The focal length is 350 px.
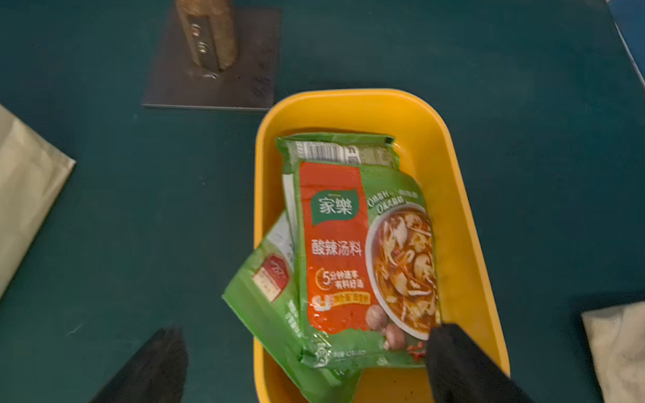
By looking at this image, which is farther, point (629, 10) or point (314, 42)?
point (629, 10)

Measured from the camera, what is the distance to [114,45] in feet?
1.296

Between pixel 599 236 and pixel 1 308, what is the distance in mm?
537

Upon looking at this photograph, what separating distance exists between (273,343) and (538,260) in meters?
0.251

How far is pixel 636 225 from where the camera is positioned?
36.2 cm

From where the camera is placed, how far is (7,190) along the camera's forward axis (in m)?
0.267

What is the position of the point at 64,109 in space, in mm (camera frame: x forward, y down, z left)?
(361, -95, 287)

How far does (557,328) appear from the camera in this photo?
0.326m

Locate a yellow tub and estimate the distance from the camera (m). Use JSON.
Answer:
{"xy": [465, 208], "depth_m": 0.284}

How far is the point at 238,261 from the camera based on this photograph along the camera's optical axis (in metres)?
0.324

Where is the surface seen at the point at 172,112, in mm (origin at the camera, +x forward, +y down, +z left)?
(368, -92, 166)

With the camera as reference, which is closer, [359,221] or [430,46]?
[359,221]

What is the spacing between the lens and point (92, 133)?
35.4cm

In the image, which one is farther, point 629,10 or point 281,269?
point 629,10

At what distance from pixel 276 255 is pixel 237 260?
0.078 m

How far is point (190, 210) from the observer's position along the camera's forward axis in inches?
13.19

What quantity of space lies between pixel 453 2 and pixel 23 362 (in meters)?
0.576

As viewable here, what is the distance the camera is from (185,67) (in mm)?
387
